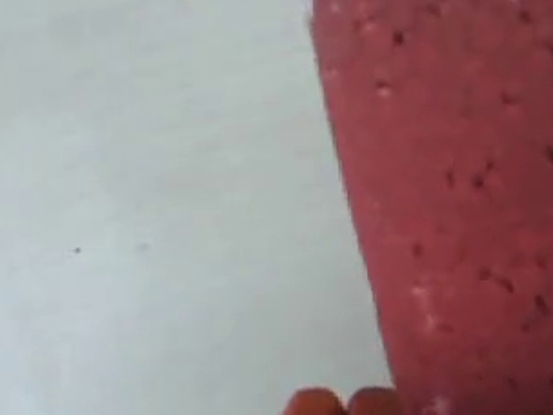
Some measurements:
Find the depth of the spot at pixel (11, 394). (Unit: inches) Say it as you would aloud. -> Eight inches
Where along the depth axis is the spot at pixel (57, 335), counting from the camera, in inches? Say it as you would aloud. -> Eight inches
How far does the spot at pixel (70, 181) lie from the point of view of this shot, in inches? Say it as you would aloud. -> Eight inches
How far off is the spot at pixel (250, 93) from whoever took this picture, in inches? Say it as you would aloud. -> Eight inches
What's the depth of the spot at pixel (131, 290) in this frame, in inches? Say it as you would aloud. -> Eight inches
